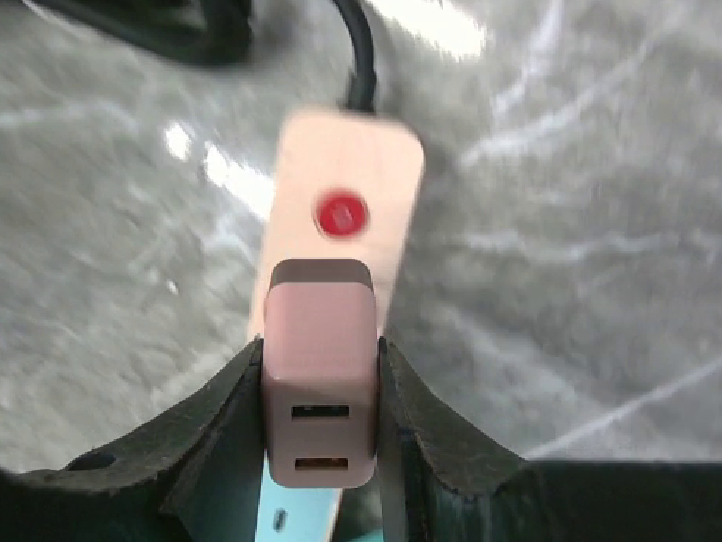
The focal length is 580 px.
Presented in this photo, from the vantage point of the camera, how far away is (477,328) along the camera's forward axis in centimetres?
21.8

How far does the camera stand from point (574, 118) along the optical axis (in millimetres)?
192

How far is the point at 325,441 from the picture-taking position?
0.417 ft

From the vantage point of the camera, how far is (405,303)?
0.22m

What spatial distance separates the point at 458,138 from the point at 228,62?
0.09 meters

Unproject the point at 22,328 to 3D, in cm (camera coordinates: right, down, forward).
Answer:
(-17.1, 2.9, 28.4)

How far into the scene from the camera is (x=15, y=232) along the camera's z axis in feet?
0.89

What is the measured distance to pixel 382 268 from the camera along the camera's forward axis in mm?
193

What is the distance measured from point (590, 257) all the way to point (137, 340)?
198 millimetres

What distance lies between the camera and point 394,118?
20.8 centimetres

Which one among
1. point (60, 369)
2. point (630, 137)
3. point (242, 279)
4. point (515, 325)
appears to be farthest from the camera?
point (60, 369)

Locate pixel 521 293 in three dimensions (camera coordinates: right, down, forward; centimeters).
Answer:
(5.8, 0.8, 21.0)

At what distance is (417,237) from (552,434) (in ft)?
0.30

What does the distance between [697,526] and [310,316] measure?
10.6 cm

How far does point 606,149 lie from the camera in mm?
191

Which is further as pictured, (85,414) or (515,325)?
(85,414)

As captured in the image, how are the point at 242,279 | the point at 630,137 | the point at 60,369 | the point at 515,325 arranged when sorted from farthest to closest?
the point at 60,369 > the point at 242,279 > the point at 515,325 > the point at 630,137

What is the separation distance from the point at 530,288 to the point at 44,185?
0.22 m

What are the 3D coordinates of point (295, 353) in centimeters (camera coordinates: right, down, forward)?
(-1.4, 1.8, 12.4)

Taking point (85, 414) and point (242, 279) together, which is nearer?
point (242, 279)

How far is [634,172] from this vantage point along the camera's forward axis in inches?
7.50

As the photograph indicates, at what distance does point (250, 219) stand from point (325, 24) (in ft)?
0.26
